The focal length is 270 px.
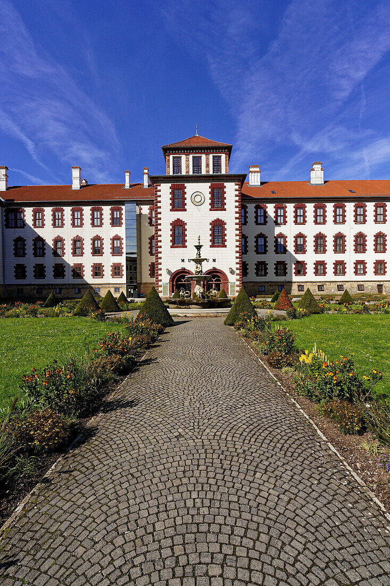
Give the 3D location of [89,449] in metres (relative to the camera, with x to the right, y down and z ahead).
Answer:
(-1.67, 2.46, 4.30)

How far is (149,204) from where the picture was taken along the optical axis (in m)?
34.8

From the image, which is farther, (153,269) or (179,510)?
(153,269)

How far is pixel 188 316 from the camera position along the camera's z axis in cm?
1903

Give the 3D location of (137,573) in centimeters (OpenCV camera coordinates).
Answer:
(-51, 247, 240)

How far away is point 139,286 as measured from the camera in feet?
113

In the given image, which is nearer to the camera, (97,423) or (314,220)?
(97,423)

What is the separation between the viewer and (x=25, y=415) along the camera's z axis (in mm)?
4523

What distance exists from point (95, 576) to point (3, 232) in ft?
136

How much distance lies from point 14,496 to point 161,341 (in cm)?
819

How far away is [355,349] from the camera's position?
8945mm

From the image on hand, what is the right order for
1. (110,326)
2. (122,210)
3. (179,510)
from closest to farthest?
1. (179,510)
2. (110,326)
3. (122,210)

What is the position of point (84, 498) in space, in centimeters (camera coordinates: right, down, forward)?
(-134, 250, 331)

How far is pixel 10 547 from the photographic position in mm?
2693

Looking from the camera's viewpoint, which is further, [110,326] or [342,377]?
[110,326]

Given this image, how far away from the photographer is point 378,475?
362 cm

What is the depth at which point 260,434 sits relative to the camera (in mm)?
4613

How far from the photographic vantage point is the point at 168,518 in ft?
9.70

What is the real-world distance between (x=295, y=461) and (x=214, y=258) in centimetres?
2517

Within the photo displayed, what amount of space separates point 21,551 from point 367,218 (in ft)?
135

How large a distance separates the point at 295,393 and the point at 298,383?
0.76 feet

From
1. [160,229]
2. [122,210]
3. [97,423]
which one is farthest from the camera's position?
[122,210]

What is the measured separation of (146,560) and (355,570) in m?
1.89
